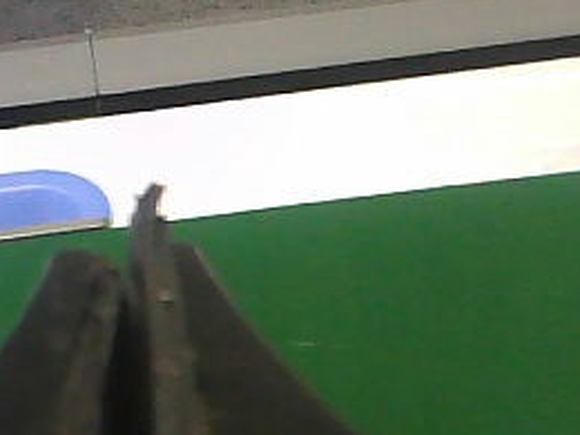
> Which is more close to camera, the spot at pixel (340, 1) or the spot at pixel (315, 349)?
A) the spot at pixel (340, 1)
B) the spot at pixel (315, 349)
B
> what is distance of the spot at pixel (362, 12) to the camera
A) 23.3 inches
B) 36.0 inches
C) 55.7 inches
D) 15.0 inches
A
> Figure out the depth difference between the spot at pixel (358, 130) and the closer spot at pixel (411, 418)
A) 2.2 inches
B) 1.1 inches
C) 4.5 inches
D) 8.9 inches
D
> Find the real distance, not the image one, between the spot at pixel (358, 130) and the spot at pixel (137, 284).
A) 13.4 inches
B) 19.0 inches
B
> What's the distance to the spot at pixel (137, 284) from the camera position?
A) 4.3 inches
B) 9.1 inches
A
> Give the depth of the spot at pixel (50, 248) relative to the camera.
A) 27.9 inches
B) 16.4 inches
B
